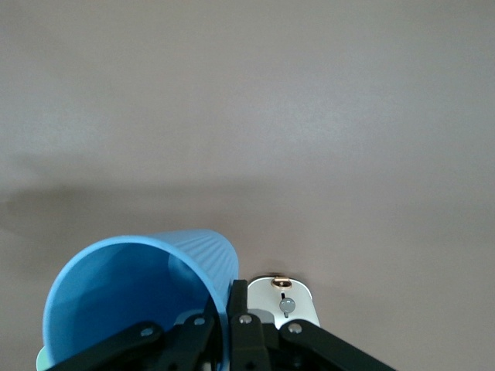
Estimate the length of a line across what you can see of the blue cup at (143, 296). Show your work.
Actual size ~ 8.4 cm
Edge pixels: (48, 296), (227, 297)
Size in the image = sqrt((227 - 48)**2 + (297 - 296)**2) = 179 px
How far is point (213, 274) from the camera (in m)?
0.141
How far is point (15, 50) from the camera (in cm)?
56.3
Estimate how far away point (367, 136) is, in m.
0.557
